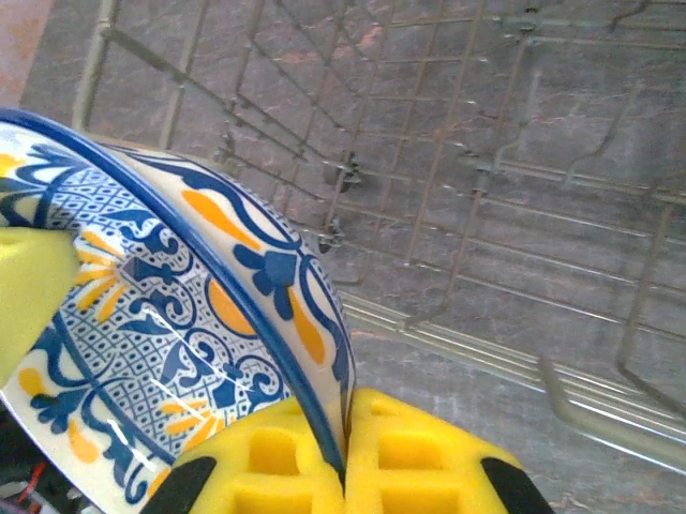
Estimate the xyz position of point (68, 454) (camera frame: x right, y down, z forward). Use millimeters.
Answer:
(-87, 63, 130)

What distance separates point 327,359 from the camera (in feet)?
0.24

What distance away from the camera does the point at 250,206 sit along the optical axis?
3.19 inches

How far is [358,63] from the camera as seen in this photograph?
36.8 centimetres

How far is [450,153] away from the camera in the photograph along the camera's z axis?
1.087 feet

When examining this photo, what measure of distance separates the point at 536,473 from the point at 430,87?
0.30m

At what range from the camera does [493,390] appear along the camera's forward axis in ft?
0.99

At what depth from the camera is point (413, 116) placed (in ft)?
1.13

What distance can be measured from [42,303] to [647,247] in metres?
0.33

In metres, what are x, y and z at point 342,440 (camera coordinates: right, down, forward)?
(-0.001, 0.031, 0.068)

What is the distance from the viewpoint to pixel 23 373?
0.13 meters

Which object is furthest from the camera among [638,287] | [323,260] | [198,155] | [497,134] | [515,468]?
[198,155]

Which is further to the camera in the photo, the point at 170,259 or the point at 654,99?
the point at 654,99

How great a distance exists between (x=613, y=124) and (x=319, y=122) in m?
0.23

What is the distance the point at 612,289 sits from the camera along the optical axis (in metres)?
0.28

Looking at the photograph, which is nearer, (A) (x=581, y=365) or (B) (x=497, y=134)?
(A) (x=581, y=365)

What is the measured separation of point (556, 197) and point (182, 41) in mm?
404

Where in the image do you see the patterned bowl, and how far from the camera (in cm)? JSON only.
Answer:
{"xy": [161, 322], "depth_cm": 13.8}
